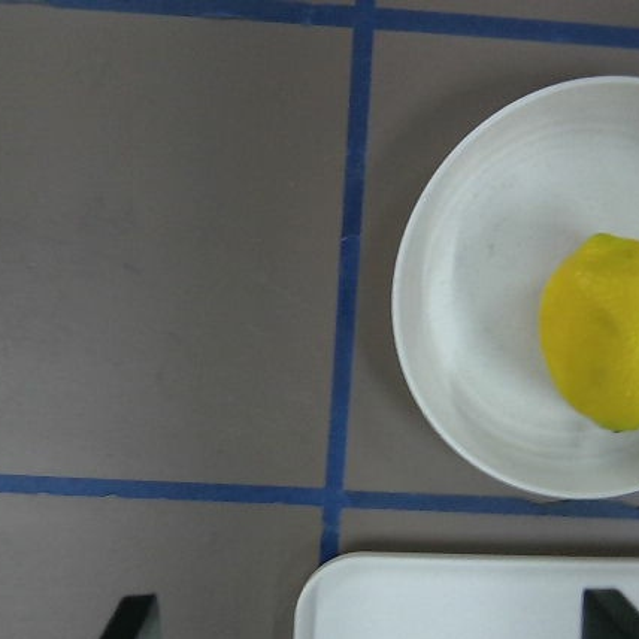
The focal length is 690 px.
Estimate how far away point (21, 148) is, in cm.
33.1
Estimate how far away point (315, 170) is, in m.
0.34
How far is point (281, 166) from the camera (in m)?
0.34
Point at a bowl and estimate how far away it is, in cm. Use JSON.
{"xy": [635, 157], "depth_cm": 33.6}
